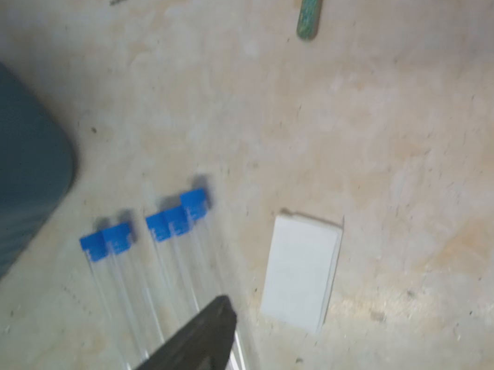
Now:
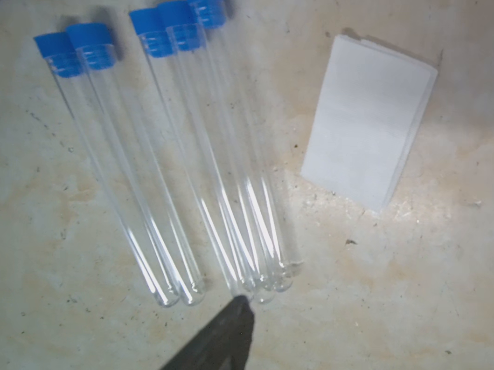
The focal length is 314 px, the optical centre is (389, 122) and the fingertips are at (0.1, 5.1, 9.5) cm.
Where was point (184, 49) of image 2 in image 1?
[179, 234]
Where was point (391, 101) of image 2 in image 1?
[315, 254]
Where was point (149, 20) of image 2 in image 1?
[157, 220]
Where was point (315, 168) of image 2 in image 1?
[270, 305]
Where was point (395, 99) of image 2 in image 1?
[317, 252]
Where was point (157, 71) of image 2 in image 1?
[160, 249]
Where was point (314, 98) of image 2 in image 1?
[266, 254]
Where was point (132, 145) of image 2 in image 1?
[138, 304]
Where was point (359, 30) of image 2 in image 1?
[292, 208]
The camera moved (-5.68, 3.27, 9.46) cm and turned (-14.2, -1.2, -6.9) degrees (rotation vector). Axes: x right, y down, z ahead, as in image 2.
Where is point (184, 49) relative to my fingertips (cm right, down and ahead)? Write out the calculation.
In image 1: (179, 234)
Lens distortion: small, but non-square pixels can throw off triangulation
Depth by eye ≈ 15.3 cm
Right of the camera ≈ -10.0 cm
Down from the camera ≈ -3.3 cm
Offset = (right, down, depth) - fingertips = (-10.0, -3.3, 15.3) - (0.1, 5.1, 9.5) = (-10.1, -8.4, 5.8) cm
Between the fingers? no
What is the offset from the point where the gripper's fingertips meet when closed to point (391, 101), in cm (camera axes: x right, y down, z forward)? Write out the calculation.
In image 1: (315, 254)
Lens distortion: small
Corrected for the turn = (315, 254) rotated by (14.2, 1.2, 6.9) degrees = (317, 161)
Shift in x = 317 - 391 = -74 px
Pixels from centre = 317 - 389 = -72 px
Depth = (focal length · move right - pixels from centre · move ahead) / shift = (314 · (-5.68) - (-72) · 9.46) / (-74) = (-1783.52 - (-681.12)) / (-74) = -1102.4 / (-74) = 14.9 cm
Right of the camera = (x - centre x) · depth / focal length = (391 - 389) · 14.9 / 314 = 0.1 cm
Down from the camera = (y - centre y) · depth / focal length = (101 - 122) · 14.9 / 314 = -1.0 cm
Offset = (right, down, depth) - fingertips = (0.1, -1.0, 14.9) - (0.1, 5.1, 9.5) = (0.0, -6.1, 5.4) cm
Between the fingers? no
